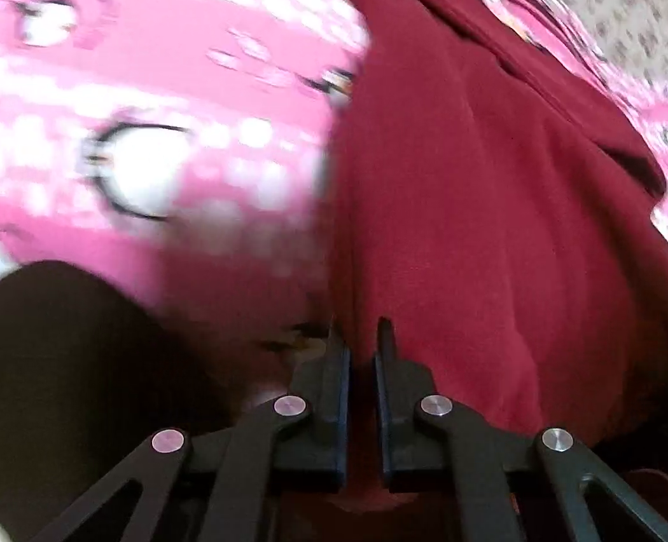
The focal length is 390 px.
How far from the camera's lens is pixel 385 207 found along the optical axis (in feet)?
0.47

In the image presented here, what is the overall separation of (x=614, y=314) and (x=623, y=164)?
17.0 centimetres

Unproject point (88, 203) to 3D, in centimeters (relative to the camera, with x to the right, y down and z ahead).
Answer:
(-11.7, -2.9, 15.8)

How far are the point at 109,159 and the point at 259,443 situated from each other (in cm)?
14.8

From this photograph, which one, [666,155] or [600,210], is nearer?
[600,210]

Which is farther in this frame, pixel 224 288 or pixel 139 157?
pixel 224 288

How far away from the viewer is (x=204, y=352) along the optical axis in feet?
0.66

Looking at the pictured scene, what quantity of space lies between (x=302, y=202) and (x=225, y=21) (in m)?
0.12

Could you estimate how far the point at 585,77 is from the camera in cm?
49.9

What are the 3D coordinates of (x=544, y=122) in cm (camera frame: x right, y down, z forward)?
(15.0, -10.4, 23.6)

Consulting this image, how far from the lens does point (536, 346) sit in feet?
0.67

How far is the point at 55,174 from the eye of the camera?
14.7cm

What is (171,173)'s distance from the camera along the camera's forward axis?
0.17 metres

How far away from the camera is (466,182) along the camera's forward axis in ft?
0.52

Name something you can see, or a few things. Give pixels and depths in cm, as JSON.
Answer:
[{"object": "dark red fleece garment", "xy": [490, 216], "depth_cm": 15.6}, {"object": "pink penguin-print blanket", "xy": [45, 89], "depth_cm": 13.9}]

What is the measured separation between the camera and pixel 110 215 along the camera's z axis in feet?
0.54

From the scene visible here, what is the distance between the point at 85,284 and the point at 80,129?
7.3 centimetres

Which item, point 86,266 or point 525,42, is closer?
point 86,266
